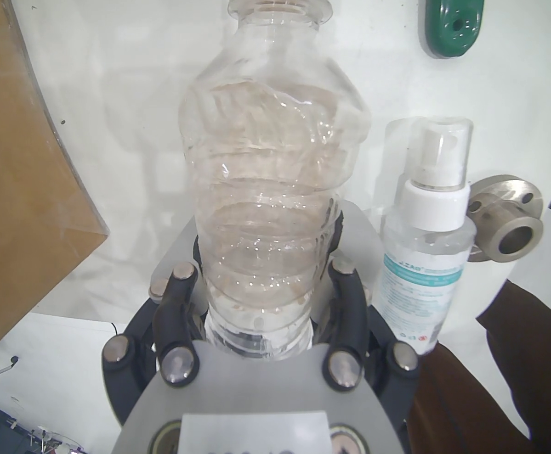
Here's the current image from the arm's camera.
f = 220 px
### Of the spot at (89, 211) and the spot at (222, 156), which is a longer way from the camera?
The spot at (89, 211)

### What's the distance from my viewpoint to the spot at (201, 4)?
82 millimeters

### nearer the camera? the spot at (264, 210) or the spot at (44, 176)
The spot at (264, 210)

